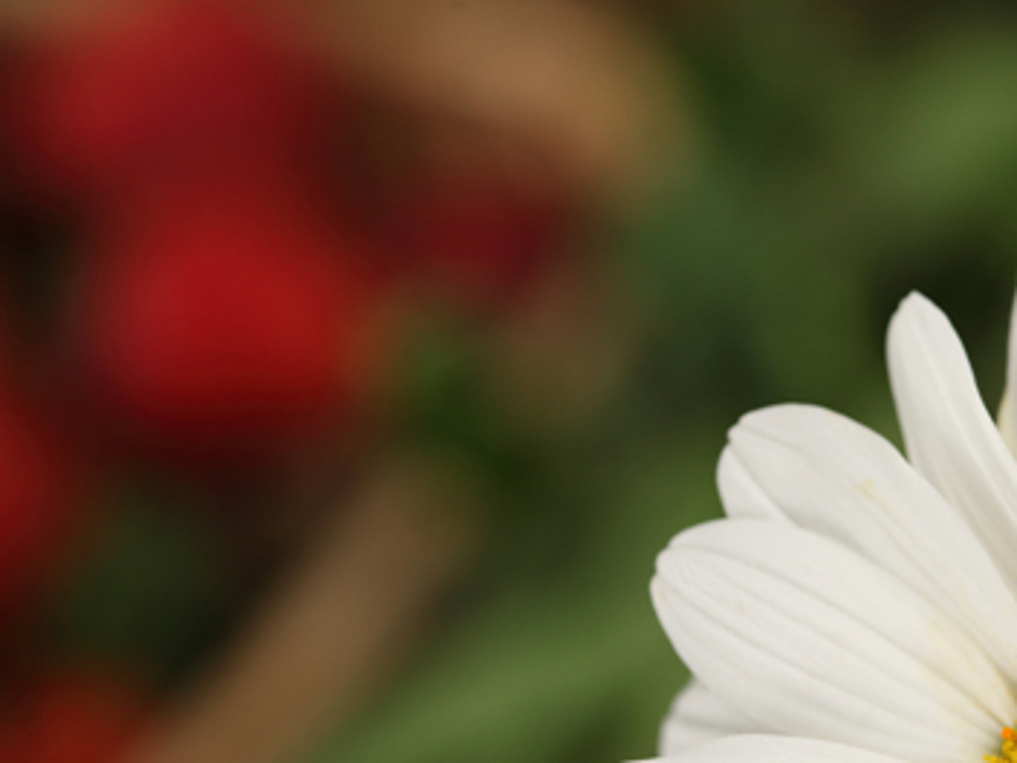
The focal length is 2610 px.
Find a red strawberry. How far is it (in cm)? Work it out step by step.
Pixel: (163, 88)
Opposite edges: (10, 119), (307, 59)
Size in pixels = sqrt((307 - 10)**2 + (119 - 59)**2) = 303 px
Physical size ~ 3.7 cm
Distance = focal length * physical size / size in pixels = 2610 * 3.7 / 303 = 31.9 cm
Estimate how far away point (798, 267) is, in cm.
24.5
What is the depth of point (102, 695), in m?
0.30
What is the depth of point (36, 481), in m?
0.31
